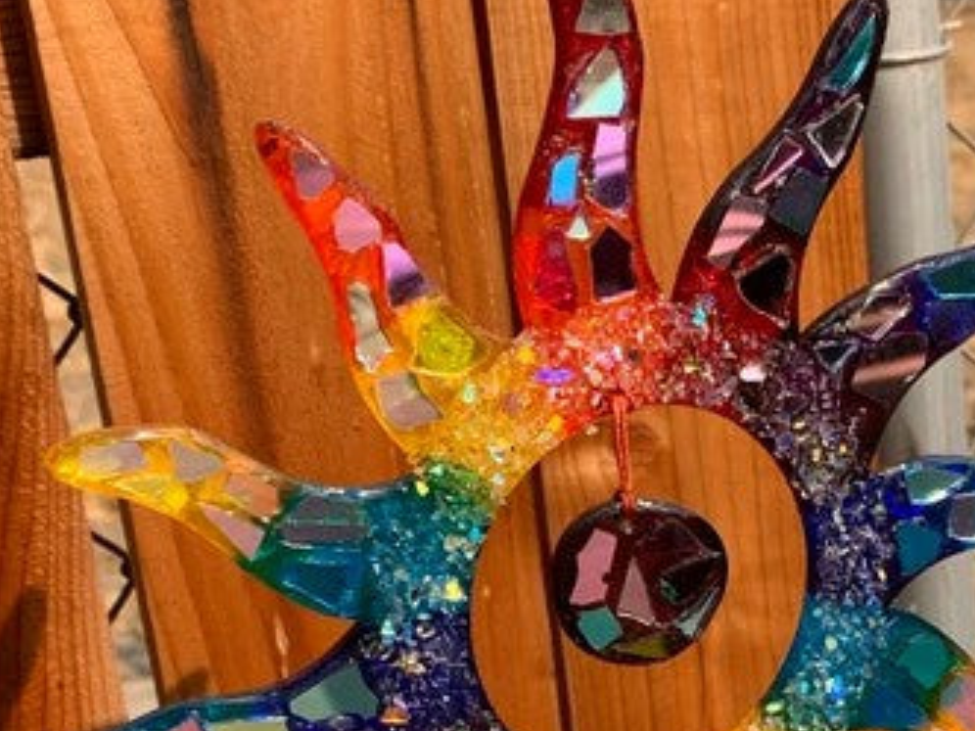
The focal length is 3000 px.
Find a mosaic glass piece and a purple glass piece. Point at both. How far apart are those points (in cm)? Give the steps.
Mosaic glass piece: pixel (600, 556), depth: about 82.9 cm
Purple glass piece: pixel (638, 579), depth: about 82.9 cm
Gap in the image plane: about 1.2 cm
Depth gap = 82.9 - 82.9 = 0.0 cm
Distance = sqrt(gap in the image plane^2 + depth gap^2) = sqrt(1.2^2 + 0.0^2) = 1.2 cm
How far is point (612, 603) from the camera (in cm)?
82.8
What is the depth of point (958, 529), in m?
0.889
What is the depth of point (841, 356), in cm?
87.1
